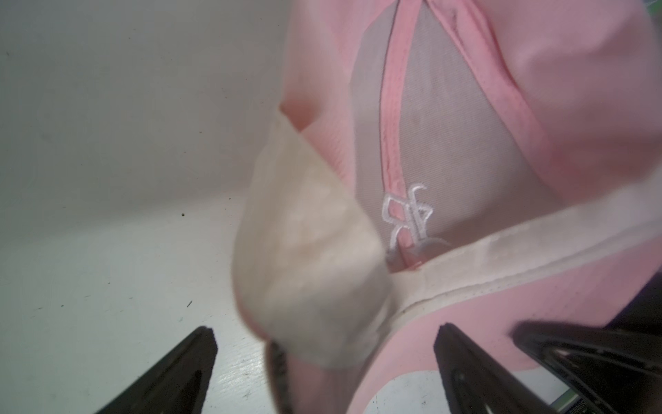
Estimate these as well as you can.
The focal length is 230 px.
In this image, the depth of the spot at pixel (186, 236) is roughly 7 inches.
In this image, the depth of the spot at pixel (531, 383) is roughly 12 inches.
In this image, the depth of the spot at pixel (259, 51) is roughly 8 inches.
In this image, the depth of the spot at pixel (196, 51) is roughly 8 inches.
In this image, the depth of the spot at pixel (459, 346) is roughly 3 inches.
In this image, the depth of the spot at pixel (115, 290) is roughly 7 inches.
The estimated distance from the spot at pixel (141, 398) to the spot at pixel (531, 383) is 18 inches.
